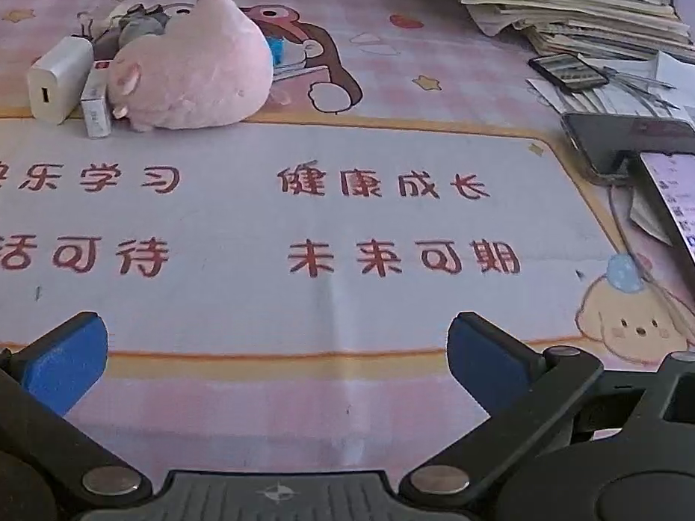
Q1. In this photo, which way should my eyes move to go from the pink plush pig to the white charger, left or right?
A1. left

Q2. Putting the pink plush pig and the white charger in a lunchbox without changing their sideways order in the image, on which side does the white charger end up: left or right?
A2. left

